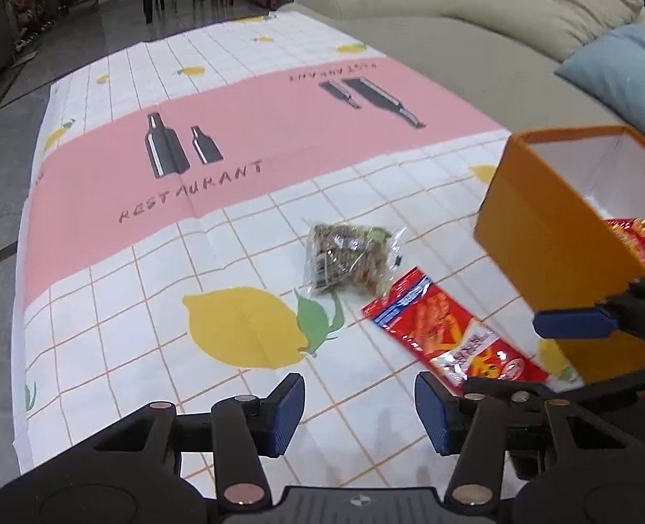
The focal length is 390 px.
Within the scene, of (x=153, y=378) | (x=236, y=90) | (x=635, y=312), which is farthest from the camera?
(x=236, y=90)

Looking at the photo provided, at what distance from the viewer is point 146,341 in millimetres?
279

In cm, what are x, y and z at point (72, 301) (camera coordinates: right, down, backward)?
(-23.2, 3.1, -30.3)

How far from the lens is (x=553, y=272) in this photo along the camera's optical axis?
265 millimetres

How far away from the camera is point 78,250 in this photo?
34.3cm

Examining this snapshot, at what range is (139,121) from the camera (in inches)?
19.69

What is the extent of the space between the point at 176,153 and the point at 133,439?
42.0 centimetres

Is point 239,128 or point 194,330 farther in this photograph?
point 239,128

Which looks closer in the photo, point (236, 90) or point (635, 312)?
point (635, 312)

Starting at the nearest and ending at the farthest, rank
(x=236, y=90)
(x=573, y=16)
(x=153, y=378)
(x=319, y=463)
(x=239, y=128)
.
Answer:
1. (x=319, y=463)
2. (x=153, y=378)
3. (x=239, y=128)
4. (x=236, y=90)
5. (x=573, y=16)

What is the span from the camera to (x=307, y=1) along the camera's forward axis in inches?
39.29

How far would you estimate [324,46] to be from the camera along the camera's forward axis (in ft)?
2.265

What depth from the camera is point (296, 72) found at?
59.5cm

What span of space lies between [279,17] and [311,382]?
0.938m

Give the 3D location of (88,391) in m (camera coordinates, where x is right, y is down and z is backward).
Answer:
(-0.184, 0.095, -0.250)

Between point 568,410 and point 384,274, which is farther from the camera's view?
point 384,274

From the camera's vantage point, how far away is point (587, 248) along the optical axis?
0.225 m

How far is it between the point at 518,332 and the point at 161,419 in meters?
0.284

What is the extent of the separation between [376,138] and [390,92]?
0.147 metres

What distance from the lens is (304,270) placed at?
1.063 feet

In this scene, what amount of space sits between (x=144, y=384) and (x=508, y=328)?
0.945 feet

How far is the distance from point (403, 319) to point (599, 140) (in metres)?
0.292

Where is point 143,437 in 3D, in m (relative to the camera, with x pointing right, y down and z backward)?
(-0.046, 0.043, -0.083)
